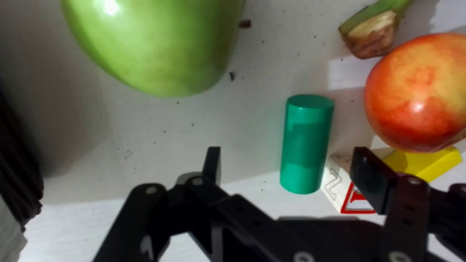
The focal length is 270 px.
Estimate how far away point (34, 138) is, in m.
0.160
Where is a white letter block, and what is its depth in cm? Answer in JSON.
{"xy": [334, 183], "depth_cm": 19.4}
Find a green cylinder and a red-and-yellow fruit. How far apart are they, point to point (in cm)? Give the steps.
Green cylinder: at (305, 145), depth: about 16.6 cm
Red-and-yellow fruit: at (418, 94), depth: about 13.0 cm
Offset in the image plane: about 5.2 cm
Depth offset = 16.6 - 13.0 = 3.6 cm
Straight-line distance = sqrt(offset in the image plane^2 + depth offset^2) = sqrt(5.2^2 + 3.6^2) = 6.3 cm
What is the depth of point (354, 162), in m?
0.159
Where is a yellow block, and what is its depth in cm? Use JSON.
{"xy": [424, 163], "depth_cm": 19.1}
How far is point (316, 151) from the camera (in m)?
0.168
